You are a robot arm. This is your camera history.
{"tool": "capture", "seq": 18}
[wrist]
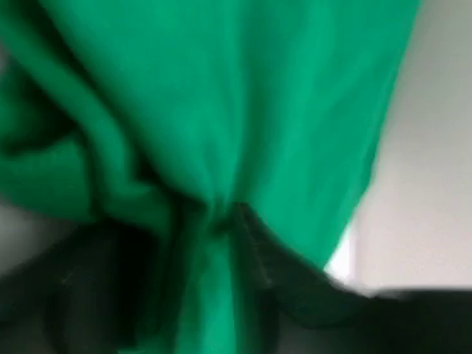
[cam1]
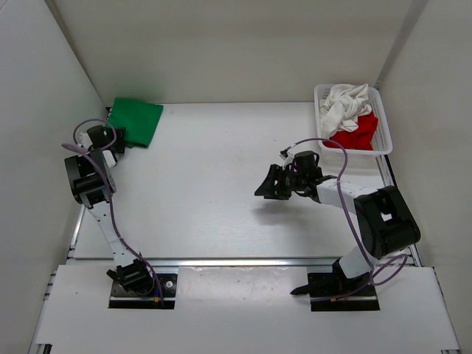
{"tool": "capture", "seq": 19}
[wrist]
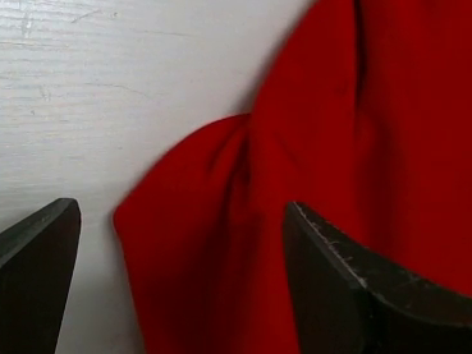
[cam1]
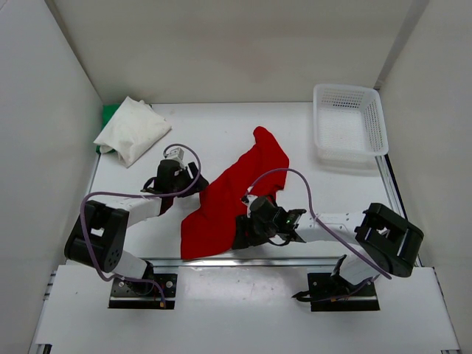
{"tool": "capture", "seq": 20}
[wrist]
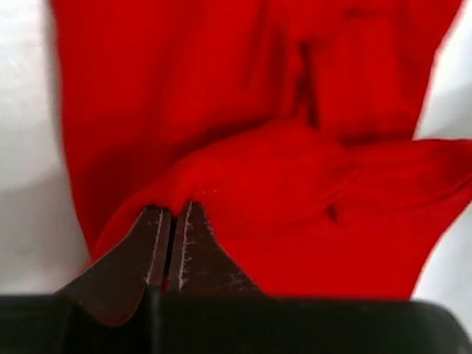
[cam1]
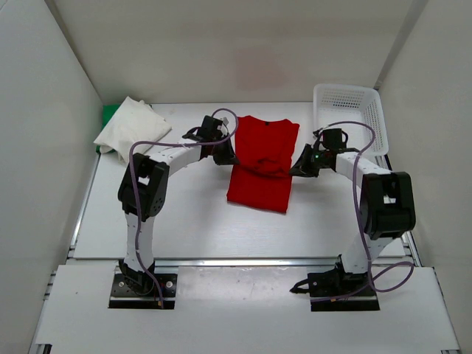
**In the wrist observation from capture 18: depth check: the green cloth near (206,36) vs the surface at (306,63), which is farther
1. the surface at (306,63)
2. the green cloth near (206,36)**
1.

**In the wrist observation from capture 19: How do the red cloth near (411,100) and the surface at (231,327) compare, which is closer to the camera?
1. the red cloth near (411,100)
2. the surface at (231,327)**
2.

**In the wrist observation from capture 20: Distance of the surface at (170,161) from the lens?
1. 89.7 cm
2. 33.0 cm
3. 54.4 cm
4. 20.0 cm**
4.

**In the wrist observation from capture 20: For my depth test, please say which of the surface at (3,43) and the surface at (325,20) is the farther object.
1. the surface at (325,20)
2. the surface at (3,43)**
1.

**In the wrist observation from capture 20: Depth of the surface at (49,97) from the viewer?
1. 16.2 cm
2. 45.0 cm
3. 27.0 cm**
1.

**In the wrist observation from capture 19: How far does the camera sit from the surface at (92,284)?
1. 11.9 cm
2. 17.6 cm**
2.

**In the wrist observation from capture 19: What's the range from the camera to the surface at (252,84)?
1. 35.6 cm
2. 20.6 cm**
2.

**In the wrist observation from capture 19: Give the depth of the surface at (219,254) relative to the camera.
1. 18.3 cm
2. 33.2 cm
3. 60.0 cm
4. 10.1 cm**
1.

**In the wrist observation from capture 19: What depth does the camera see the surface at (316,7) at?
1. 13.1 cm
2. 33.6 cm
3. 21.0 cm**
3.

